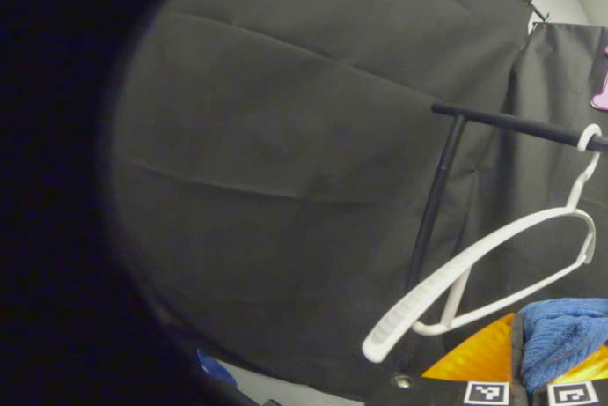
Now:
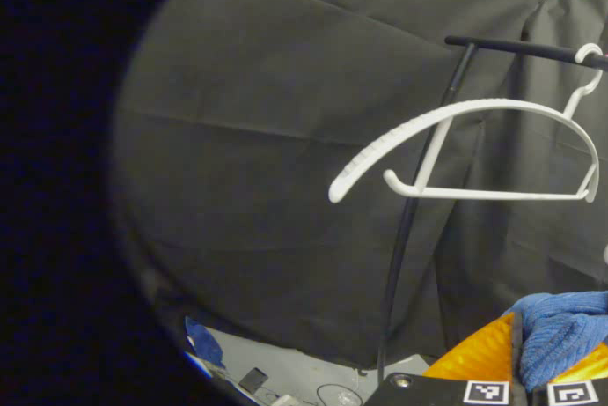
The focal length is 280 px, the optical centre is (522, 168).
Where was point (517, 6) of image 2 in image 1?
[504, 46]
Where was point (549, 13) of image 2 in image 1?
[536, 52]
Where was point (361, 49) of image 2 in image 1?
[347, 102]
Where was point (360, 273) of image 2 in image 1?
[363, 323]
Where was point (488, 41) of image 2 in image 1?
[478, 114]
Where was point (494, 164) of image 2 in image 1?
[490, 212]
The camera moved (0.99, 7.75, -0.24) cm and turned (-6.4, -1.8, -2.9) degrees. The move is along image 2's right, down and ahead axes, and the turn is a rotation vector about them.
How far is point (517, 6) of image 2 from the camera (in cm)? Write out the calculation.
Match in image 1: (504, 46)
Lens distortion: too large to triangulate
Estimated depth ≈ 99.3 cm
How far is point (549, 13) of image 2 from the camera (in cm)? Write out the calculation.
Match in image 1: (536, 52)
Lens distortion: too large to triangulate
Estimated depth ≈ 104.4 cm
